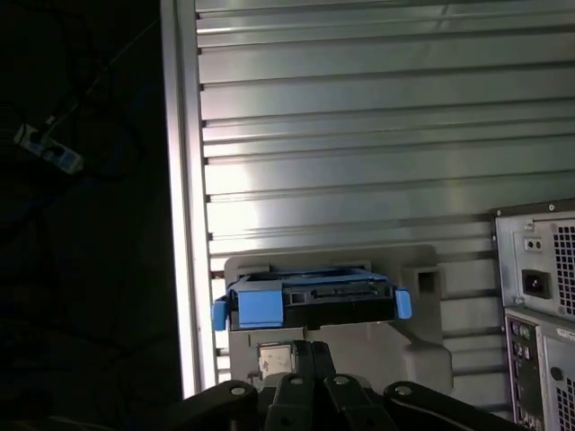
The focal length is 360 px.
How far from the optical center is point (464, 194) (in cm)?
37.6

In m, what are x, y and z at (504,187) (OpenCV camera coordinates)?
(0.232, -0.035, 0.377)

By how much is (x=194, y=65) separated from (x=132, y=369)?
1124mm

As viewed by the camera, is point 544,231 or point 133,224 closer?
point 544,231

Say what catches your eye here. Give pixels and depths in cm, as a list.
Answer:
- grey holder (422,345): 23.3 cm
- ribbed table (359,134): 37.8 cm
- computer case (539,269): 32.5 cm

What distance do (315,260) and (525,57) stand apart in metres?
0.32

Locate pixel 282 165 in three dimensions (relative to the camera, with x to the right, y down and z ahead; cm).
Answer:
(-0.5, -5.7, 37.5)

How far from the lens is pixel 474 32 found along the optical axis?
38.5cm

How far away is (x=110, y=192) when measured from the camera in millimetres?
1200

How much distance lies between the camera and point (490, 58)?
0.38m

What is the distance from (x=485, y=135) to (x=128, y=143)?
3.739ft

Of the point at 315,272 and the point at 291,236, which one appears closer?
the point at 315,272

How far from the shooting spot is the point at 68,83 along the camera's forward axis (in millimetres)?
1210

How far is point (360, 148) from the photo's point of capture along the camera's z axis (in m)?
0.38

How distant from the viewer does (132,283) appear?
1188 mm

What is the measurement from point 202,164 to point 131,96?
1.02 m

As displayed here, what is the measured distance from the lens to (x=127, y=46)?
1229 millimetres

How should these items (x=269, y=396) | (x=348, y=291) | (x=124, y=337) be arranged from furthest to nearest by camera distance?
(x=124, y=337) → (x=348, y=291) → (x=269, y=396)
